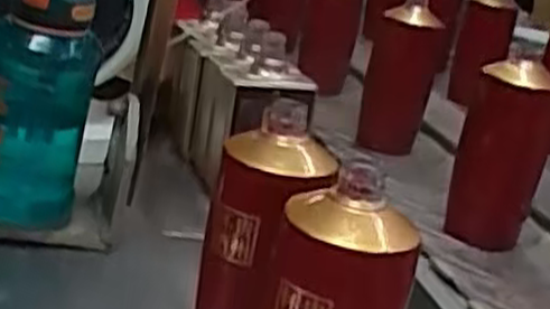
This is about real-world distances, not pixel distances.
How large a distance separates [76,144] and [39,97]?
0.055 metres

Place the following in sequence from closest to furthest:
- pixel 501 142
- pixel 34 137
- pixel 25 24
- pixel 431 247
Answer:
1. pixel 25 24
2. pixel 34 137
3. pixel 431 247
4. pixel 501 142

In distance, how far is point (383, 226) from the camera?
489mm

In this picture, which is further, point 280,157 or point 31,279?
point 31,279

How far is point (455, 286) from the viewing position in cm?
78.1

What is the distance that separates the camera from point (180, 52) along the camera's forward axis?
92.7cm

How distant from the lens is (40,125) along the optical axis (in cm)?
73.2

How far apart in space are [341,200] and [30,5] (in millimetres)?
316

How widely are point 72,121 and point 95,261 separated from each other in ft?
0.408

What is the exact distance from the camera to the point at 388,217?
1.615 ft

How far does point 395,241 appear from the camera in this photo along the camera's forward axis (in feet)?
1.627

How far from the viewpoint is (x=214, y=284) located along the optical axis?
2.007 feet

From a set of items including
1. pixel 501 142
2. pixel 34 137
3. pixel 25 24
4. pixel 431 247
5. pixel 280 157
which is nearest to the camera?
pixel 280 157

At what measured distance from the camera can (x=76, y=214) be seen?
2.523ft

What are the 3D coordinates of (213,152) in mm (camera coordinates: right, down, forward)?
(-62, -2, 889)

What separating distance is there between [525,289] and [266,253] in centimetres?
33.5

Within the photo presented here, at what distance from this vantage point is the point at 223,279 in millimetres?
606

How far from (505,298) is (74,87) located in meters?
0.404

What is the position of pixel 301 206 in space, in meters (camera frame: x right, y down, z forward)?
(0.016, 0.030, 0.522)

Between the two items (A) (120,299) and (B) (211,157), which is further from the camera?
(B) (211,157)

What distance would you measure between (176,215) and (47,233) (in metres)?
0.142

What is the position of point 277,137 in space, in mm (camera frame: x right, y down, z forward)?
(1, -11, 569)
